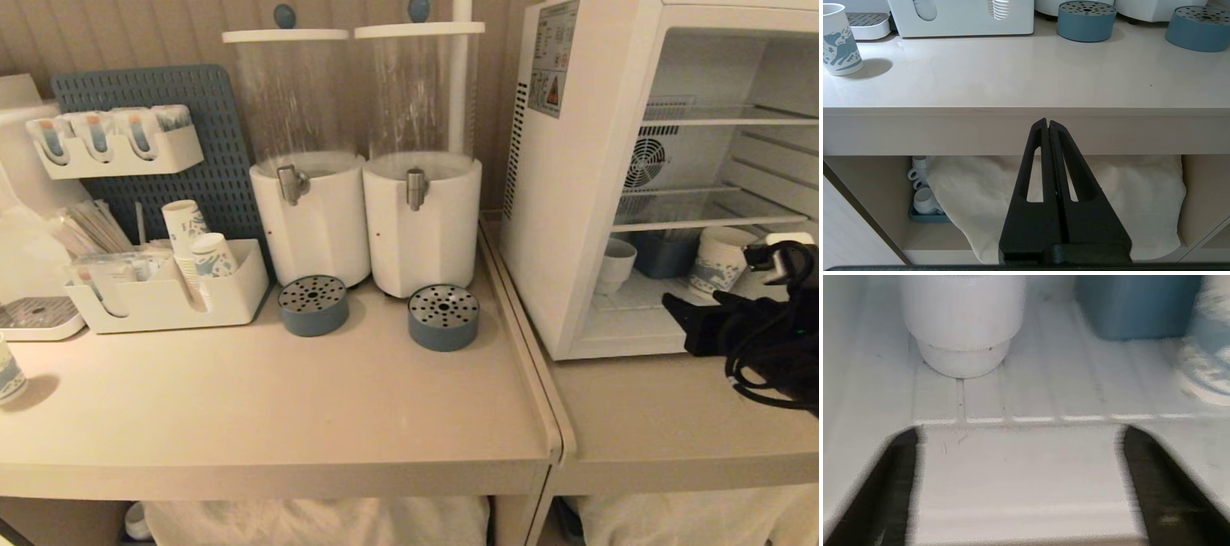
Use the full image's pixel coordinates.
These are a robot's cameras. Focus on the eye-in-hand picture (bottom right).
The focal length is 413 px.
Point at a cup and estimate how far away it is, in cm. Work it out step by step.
Position in the image: (962, 303)
Edges: (902, 304), (1024, 304)
Size in the image = 1024 − 902 = 122 px
Physical size ≈ 7.6 cm
Depth = focal length × physical size ÷ size in the image = 413 × 7.6 ÷ 122 = 25.7 cm
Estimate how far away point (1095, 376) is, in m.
0.291
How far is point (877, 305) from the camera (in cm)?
32.2
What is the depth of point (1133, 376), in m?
0.290
